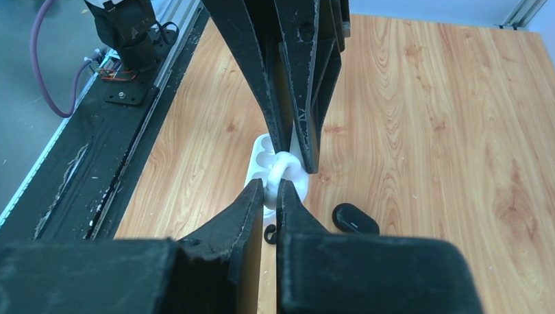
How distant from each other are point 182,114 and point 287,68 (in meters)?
0.397

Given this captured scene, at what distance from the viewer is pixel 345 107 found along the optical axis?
513 millimetres

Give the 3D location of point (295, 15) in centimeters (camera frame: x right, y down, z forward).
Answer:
(0.8, -6.3, 12.9)

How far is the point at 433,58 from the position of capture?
1.897 ft

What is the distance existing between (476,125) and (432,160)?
118 mm

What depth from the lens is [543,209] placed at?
1.382 ft

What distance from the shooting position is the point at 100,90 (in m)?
0.526

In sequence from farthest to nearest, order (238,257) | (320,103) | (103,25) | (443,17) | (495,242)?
(443,17) → (103,25) → (495,242) → (320,103) → (238,257)

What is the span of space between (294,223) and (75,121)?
53.7 cm

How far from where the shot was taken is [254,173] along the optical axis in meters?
0.187

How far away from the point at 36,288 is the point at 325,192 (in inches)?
16.40

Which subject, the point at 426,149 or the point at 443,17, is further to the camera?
the point at 443,17

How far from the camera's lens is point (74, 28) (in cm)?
61.4

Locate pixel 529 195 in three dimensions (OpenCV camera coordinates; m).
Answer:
(0.375, 0.058, 0.432)

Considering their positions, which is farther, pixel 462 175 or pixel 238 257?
pixel 462 175

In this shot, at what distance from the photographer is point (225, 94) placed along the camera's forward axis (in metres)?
0.528

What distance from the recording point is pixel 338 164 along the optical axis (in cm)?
45.8

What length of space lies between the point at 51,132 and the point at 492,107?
29.86 inches

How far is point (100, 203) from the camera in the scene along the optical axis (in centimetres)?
42.5

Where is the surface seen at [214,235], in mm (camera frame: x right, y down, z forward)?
(-17, 21, 80)

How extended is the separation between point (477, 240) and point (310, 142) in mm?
369

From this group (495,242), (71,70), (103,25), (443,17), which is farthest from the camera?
(443,17)

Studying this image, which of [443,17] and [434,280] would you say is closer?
[434,280]
